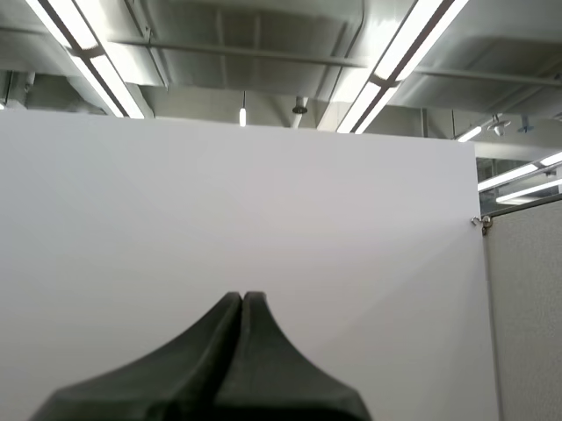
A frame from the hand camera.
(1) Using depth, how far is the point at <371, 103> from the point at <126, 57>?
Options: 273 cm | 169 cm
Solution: 169 cm
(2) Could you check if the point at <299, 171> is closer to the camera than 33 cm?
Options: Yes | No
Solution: No
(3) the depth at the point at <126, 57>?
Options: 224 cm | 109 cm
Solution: 224 cm
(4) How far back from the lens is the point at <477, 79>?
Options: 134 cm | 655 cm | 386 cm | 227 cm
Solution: 227 cm
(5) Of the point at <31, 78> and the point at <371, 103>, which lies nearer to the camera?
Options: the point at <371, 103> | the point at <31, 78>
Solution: the point at <371, 103>
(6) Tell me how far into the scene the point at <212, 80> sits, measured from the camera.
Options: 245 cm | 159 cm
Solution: 245 cm
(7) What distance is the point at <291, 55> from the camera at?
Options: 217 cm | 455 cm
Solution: 217 cm
